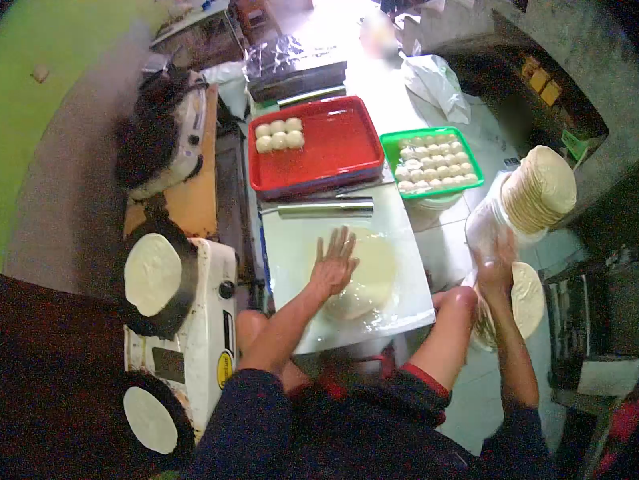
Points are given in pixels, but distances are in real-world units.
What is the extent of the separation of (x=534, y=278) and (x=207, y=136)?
124.4 cm

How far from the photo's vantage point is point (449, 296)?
1.847 feet

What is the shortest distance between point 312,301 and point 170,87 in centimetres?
111.5

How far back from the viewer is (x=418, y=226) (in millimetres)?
1100

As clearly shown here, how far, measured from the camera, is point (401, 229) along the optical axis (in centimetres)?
61.7

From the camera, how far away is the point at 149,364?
0.516m

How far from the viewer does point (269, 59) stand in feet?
2.351

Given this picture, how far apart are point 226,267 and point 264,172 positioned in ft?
0.962

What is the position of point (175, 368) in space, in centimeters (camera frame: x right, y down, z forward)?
(-38.1, 34.8, 51.1)

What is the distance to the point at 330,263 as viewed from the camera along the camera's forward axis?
600mm

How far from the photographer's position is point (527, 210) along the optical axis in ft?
1.923

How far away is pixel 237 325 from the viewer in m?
0.601

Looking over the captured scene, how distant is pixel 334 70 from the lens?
0.724 meters

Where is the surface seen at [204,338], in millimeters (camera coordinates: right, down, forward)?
(-288, 249, 534)

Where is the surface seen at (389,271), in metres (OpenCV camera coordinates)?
(0.175, 0.077, 0.592)
